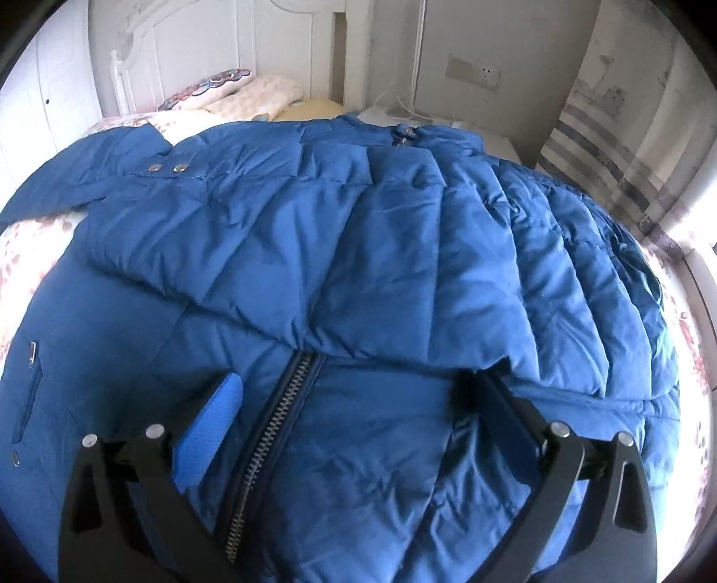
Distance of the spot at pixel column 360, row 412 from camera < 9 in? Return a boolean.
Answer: true
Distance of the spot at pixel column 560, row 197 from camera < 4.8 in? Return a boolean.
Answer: false
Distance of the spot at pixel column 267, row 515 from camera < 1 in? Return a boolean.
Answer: false
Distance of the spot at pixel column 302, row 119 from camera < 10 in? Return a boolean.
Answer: false
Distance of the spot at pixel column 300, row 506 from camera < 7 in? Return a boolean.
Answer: true
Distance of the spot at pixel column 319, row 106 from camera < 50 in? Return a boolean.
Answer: true
